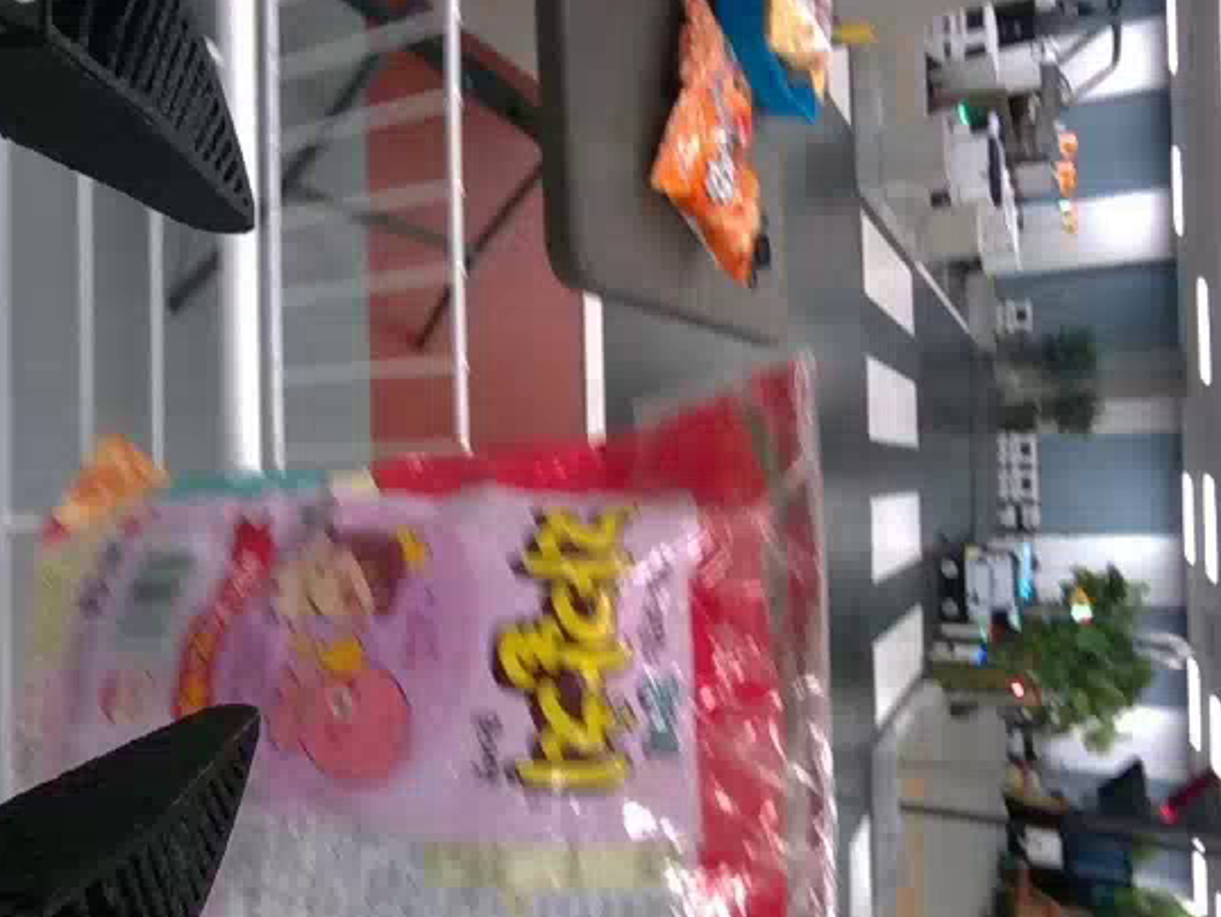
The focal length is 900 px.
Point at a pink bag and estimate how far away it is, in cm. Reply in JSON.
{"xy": [450, 675], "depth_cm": 19.6}
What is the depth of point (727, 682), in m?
0.199
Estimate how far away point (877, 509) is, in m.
5.453
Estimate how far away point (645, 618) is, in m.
0.196
